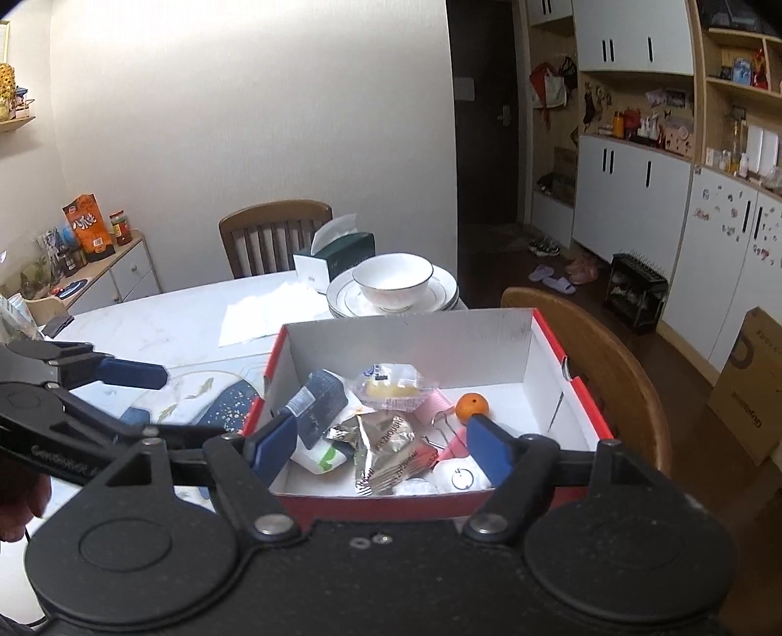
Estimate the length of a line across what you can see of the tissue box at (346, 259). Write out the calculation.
Actual span ≈ 16.4 cm
Edge pixels: (297, 277), (375, 250)
Apparent span = sqrt((375 - 297)^2 + (277 - 250)^2) = 83 px
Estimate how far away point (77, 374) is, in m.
0.17
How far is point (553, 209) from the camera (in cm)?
257.8
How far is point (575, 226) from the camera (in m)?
2.33
